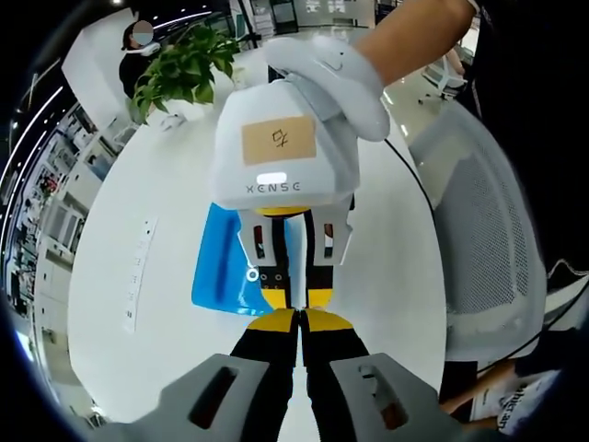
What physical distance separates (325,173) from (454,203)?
36.3 centimetres

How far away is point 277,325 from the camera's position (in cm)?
8.6

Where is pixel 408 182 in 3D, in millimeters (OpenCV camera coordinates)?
(209, -75, 327)

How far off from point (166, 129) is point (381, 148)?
77.2cm

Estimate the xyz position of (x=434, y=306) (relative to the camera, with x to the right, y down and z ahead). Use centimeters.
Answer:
(20.6, 12.8, 22.3)

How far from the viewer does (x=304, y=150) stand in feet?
0.20

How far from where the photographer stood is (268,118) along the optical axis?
6.1 centimetres

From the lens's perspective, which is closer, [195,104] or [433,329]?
[433,329]

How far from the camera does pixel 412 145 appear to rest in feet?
1.18

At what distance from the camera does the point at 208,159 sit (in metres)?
0.43

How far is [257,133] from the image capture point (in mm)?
62

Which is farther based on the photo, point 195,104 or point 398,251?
point 195,104

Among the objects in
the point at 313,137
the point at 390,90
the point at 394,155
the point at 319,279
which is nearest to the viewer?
the point at 313,137

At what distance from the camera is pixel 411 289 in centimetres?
24.3

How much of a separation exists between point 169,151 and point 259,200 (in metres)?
0.62

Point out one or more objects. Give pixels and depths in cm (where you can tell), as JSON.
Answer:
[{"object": "small ring", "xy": [253, 273]}, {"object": "mesh chair", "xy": [479, 231]}, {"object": "container", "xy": [218, 267], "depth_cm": 29.0}]

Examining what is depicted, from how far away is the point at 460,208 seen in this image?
264 mm

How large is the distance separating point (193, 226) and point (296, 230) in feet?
0.67
